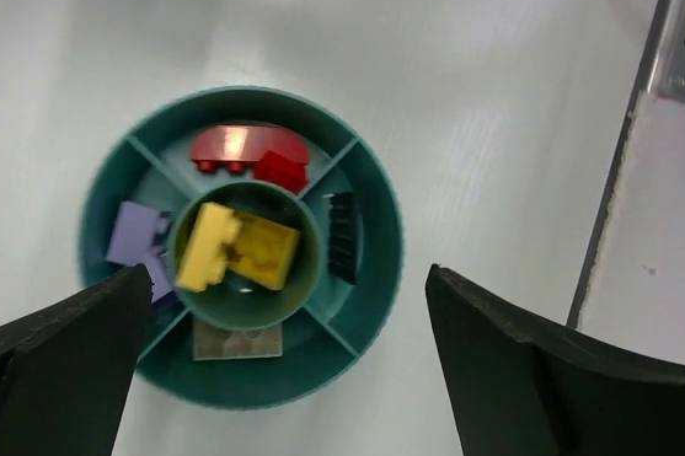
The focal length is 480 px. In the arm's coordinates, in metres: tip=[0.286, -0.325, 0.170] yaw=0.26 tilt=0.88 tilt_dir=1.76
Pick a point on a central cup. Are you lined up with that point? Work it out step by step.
Central cup: at (234, 304)
Spot straight below the gripper: (281, 263)
Error right in the picture ≈ -0.020 m
Error up in the picture ≈ -0.018 m
Picture right, in the arm's axes = (cos(yaw), sin(yaw)) = (cos(0.26), sin(0.26)) = (0.966, 0.257)
Picture up, in the arm's axes = (-sin(yaw), cos(yaw)) = (-0.257, 0.966)
Move = error right × picture right + error up × picture up = -0.020 × (0.966, 0.257) + (-0.018) × (-0.257, 0.966) = (-0.015, -0.023) m
Target = tip + move = (0.286, -0.325) + (-0.015, -0.023) = (0.271, -0.348) m
Distance to move = √((-0.015)² + (-0.023)²) = 0.027 m
Lined up (within 0.02 m)? 0.027 ≥ 0.02, so no
